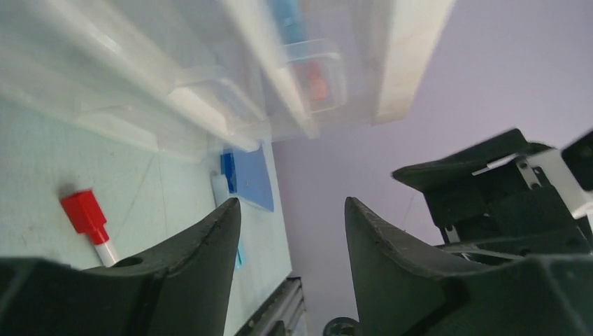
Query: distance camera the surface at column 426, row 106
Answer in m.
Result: approximately 0.70 m
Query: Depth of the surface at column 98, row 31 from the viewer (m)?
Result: approximately 0.13 m
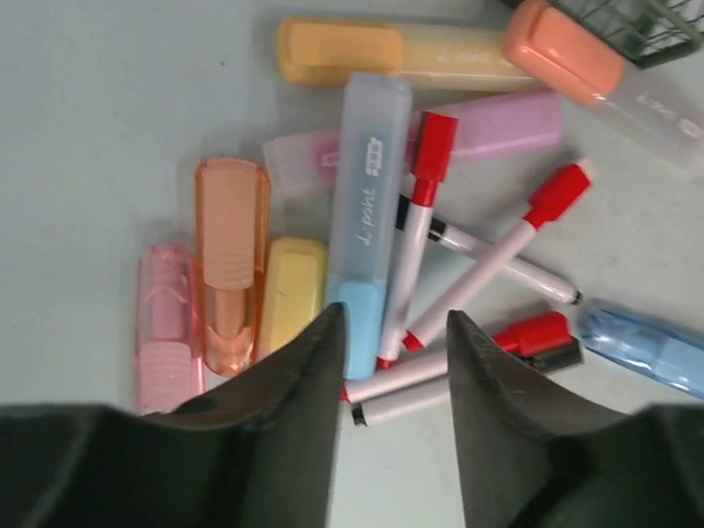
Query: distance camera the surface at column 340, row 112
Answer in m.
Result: approximately 0.19 m
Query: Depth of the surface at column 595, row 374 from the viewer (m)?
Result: approximately 0.22 m
